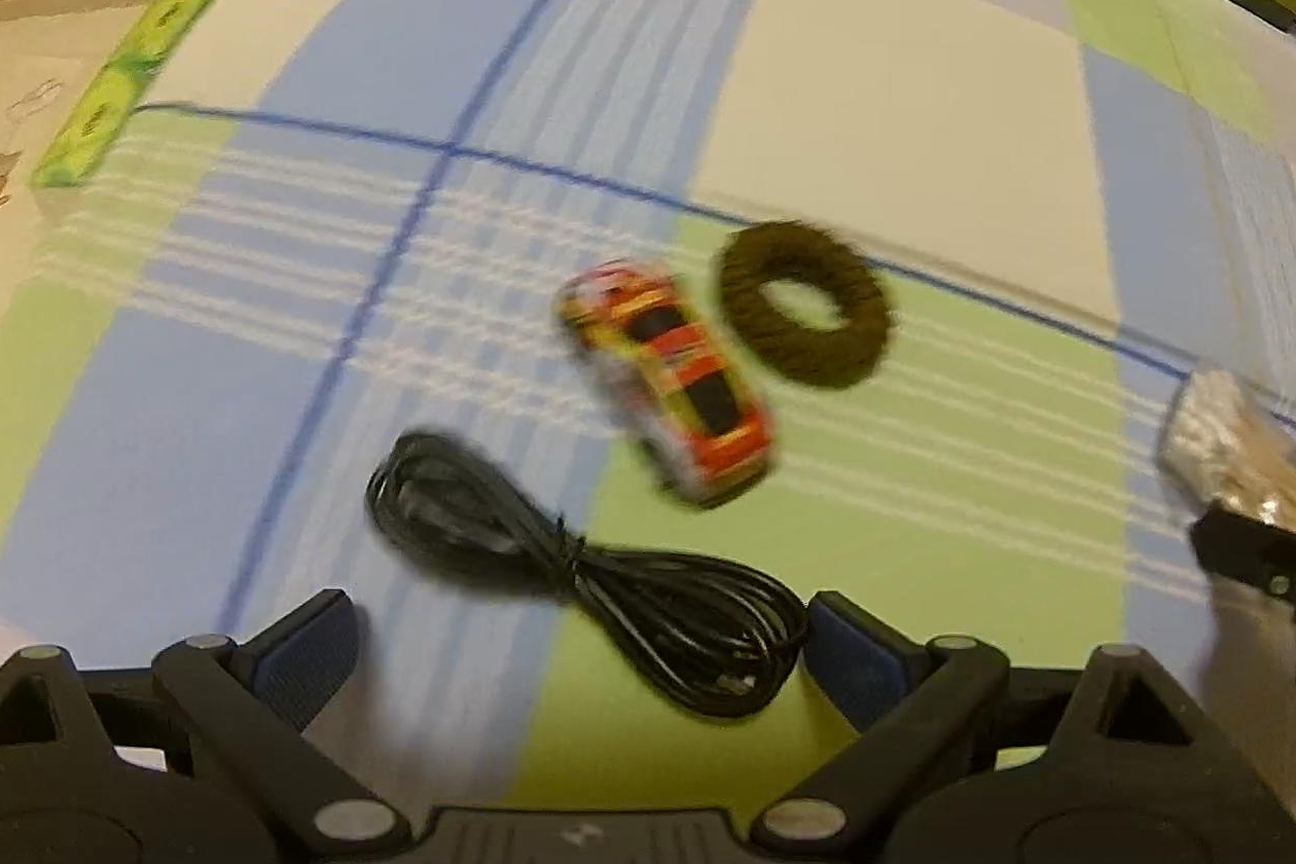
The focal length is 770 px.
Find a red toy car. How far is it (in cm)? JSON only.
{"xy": [704, 426], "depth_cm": 16.4}
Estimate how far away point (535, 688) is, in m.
0.156
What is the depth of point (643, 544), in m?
0.171
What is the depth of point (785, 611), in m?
0.149
